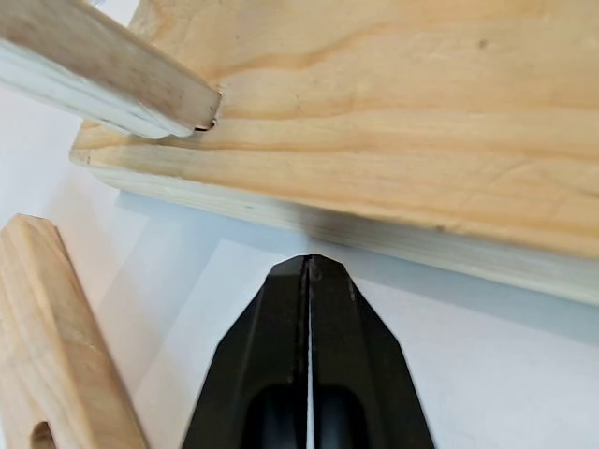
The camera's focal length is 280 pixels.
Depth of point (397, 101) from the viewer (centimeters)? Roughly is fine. 7 cm
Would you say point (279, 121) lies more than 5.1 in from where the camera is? no
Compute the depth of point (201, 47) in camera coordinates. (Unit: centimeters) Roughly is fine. 10 cm
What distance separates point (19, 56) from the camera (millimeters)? 63 mm
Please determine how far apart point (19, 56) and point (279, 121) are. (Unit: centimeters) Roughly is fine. 6 cm
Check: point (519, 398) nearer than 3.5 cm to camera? no
